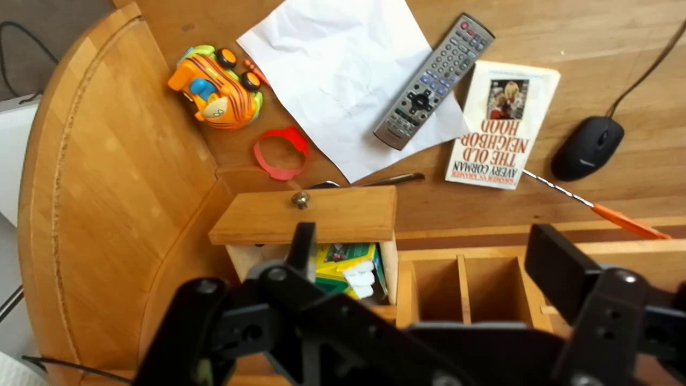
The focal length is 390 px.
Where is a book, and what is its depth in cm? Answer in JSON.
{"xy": [501, 128], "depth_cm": 53.8}
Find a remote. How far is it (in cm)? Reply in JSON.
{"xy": [434, 80], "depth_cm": 51.0}
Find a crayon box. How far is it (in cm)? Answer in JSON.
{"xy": [335, 268], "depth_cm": 43.0}
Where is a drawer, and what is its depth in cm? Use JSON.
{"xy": [337, 214], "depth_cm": 43.2}
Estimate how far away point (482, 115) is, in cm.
53.0
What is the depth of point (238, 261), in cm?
48.1
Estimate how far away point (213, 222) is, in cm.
63.6
